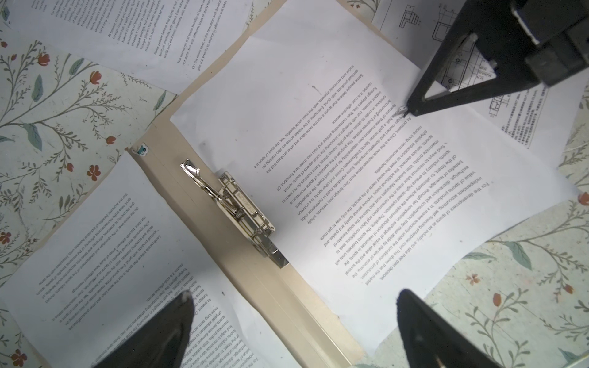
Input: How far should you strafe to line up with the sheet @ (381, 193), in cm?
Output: Right: 8.8 cm.
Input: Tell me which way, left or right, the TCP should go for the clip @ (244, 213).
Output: Left.
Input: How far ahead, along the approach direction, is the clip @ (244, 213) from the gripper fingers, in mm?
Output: 113 mm.
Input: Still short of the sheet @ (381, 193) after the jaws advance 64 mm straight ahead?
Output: Yep.
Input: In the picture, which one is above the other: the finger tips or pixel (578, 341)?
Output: The finger tips.
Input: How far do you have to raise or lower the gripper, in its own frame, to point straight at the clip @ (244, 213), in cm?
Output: Down: 3.1 cm.
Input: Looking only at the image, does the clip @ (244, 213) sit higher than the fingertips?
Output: Yep.
